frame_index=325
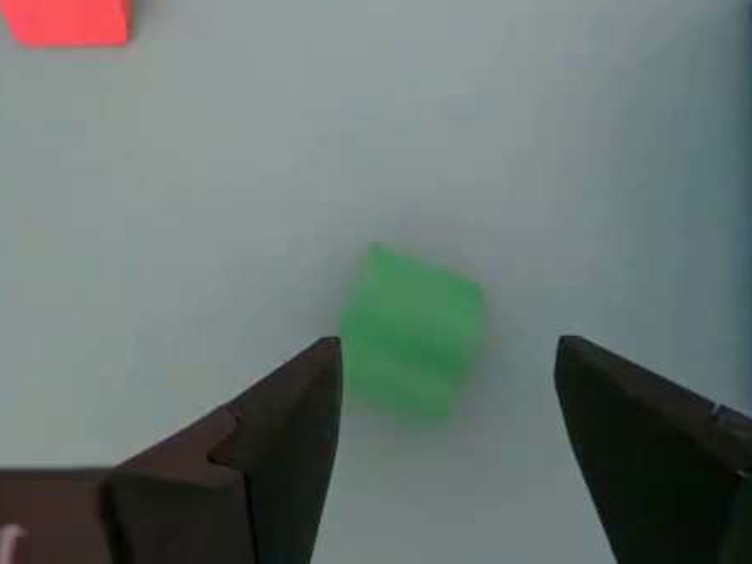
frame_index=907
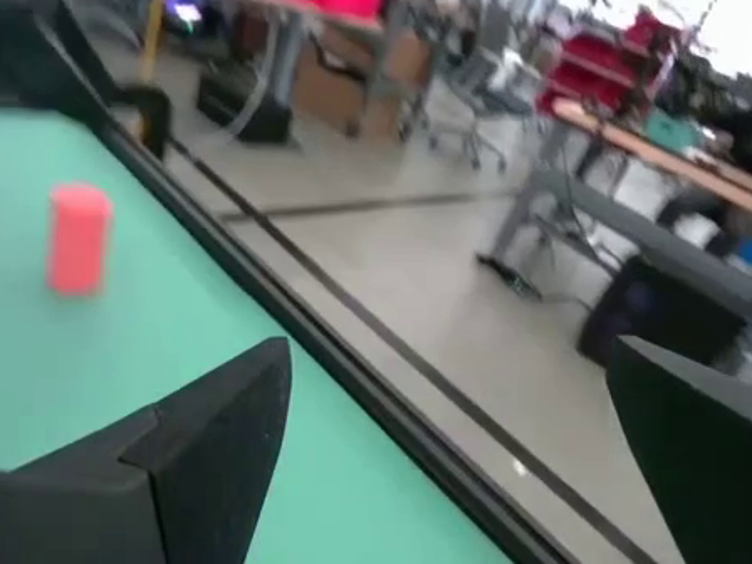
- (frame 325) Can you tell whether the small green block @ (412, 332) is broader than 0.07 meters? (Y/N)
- N
